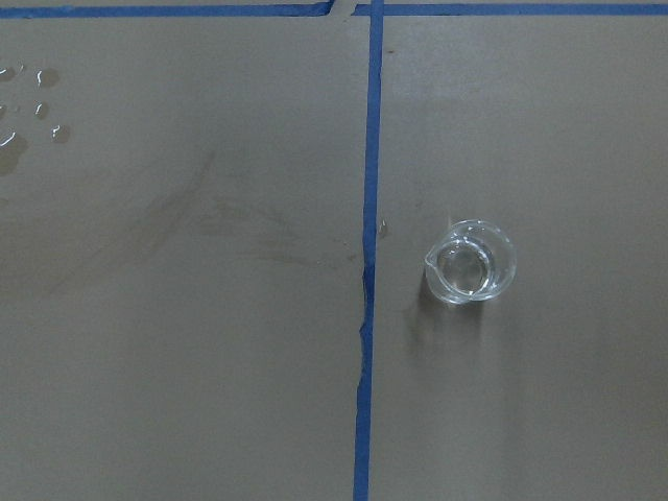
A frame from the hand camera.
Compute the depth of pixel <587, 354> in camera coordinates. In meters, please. The depth is 0.336 meters.
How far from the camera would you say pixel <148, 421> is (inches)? Approximately 13.6 inches.
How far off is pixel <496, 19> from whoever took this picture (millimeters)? About 386 millimeters from the camera.
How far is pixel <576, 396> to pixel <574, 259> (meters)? That's roughly 0.096 meters.
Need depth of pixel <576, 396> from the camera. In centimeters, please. Close to 33.2 centimeters.
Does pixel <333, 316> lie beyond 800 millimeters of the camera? no
